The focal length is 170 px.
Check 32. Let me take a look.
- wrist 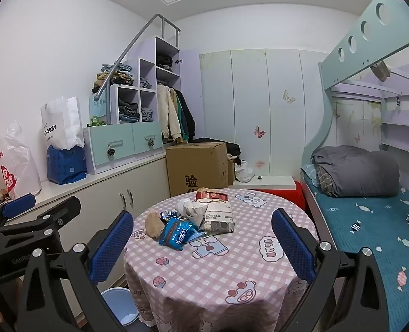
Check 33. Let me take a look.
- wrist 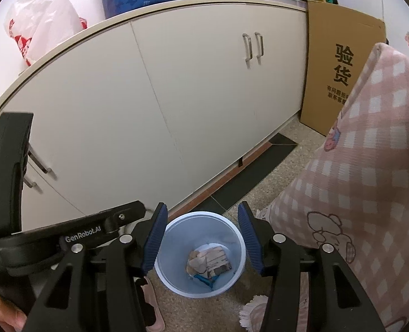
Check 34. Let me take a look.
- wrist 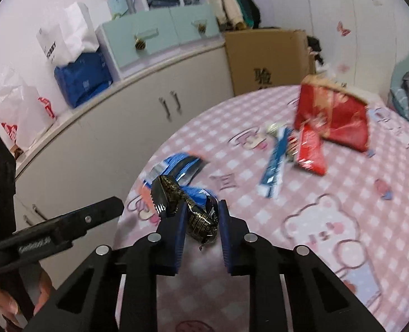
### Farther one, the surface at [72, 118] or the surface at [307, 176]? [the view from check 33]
The more distant is the surface at [72, 118].

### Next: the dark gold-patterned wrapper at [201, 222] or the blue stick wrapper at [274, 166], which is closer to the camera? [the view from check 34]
Should be the dark gold-patterned wrapper.

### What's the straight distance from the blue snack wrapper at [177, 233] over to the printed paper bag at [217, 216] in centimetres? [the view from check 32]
The distance is about 12.6 cm.

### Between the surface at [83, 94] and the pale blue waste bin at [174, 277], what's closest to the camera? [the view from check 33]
The surface at [83, 94] is the nearer one.

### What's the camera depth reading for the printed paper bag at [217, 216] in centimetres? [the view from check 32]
Roughly 47.0 cm from the viewpoint.

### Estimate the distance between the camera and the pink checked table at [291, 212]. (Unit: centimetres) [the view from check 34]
Close to 13.9 cm.

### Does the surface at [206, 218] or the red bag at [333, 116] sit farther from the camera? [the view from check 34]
The red bag at [333, 116] is more distant.

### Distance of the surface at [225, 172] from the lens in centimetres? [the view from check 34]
About 19.4 cm.

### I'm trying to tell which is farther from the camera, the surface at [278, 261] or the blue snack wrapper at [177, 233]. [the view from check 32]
The blue snack wrapper at [177, 233] is the more distant one.

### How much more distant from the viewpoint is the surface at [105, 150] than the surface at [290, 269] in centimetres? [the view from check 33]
Depth difference is 33.9 cm.

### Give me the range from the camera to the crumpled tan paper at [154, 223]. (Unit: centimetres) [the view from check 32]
I'd estimate 43.9 cm.

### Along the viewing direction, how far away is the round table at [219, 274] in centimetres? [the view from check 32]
It's roughly 30.0 cm from the lens.

